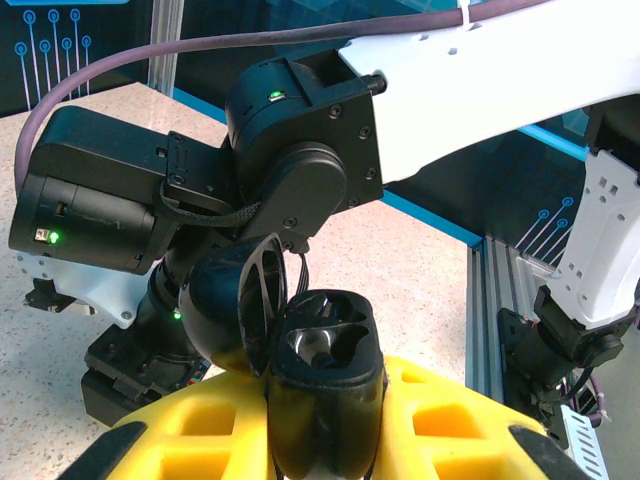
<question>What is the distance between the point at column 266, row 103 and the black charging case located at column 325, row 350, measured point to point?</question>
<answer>12.4 centimetres</answer>
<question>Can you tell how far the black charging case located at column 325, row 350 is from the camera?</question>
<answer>7.6 centimetres</answer>
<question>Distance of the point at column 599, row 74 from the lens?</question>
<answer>18.7 centimetres</answer>
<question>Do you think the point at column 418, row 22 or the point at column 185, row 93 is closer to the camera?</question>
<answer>The point at column 418, row 22</answer>
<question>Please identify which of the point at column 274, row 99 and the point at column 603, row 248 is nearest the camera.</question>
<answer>The point at column 274, row 99</answer>
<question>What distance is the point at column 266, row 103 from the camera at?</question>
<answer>16.7 centimetres</answer>
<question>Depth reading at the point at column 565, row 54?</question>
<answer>17.6 centimetres</answer>
